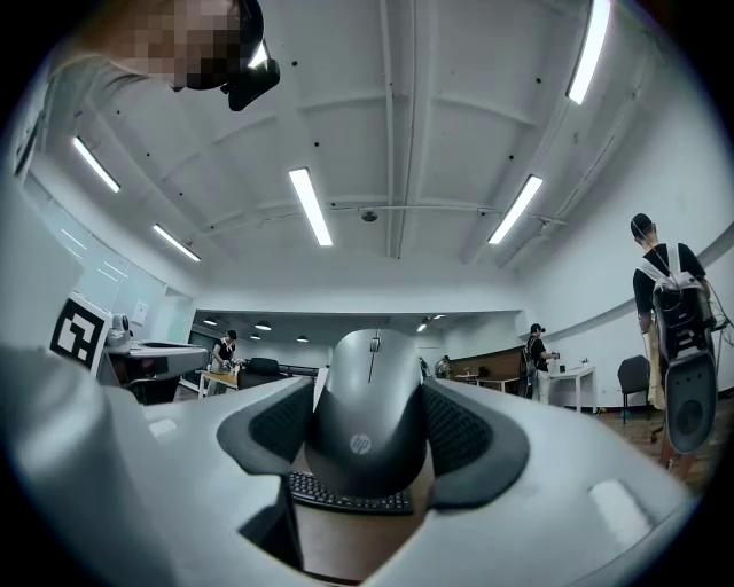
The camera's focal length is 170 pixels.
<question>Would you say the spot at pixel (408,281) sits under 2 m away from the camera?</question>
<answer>no</answer>
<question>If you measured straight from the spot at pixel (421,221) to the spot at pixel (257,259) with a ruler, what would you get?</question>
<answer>roughly 4.11 m</answer>
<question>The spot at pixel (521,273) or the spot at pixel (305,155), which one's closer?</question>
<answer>the spot at pixel (305,155)</answer>
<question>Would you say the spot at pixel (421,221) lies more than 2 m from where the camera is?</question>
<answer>yes</answer>
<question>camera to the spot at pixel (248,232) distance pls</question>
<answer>roughly 3.41 m</answer>
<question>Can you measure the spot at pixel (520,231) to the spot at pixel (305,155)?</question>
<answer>roughly 4.08 m</answer>
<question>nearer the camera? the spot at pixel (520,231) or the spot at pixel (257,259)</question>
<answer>the spot at pixel (520,231)</answer>
